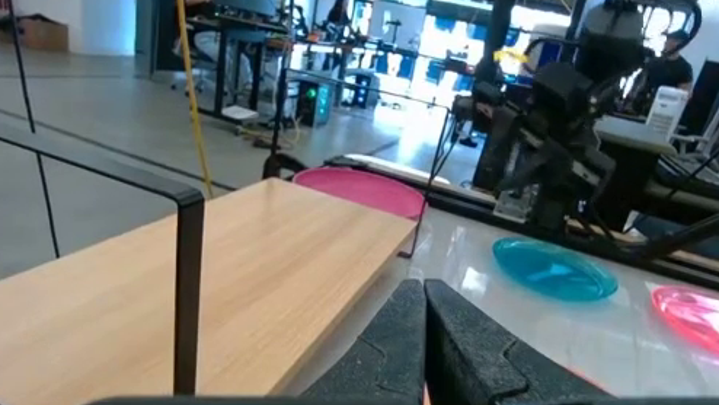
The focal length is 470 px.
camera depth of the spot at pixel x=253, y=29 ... 410.5 cm
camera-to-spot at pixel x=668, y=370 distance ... 45.0 cm
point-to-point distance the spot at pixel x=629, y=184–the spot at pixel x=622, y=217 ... 7.1 cm
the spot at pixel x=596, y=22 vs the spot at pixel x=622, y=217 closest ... the spot at pixel x=596, y=22
